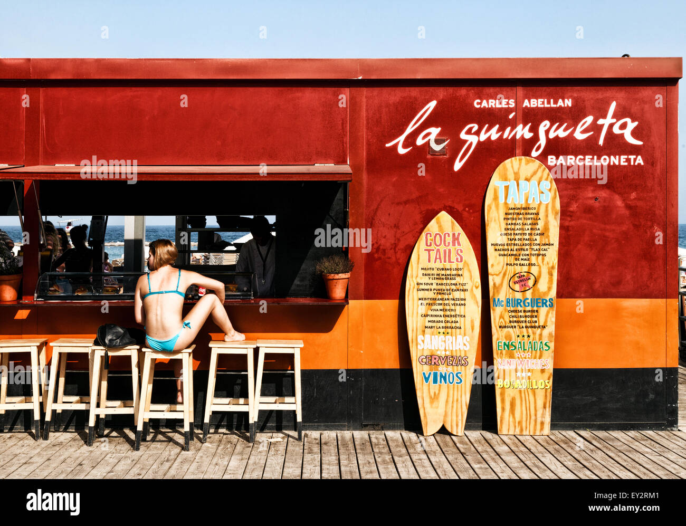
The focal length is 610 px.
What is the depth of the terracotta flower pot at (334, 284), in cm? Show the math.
Edge pixels: (322, 274), (350, 274)
Physical size ≈ 23.3 cm
Apparent size = 350 − 322 = 28 px
Depth = focal length × physical size ÷ apparent size = 610 × 23.3 ÷ 28 = 507.6 cm
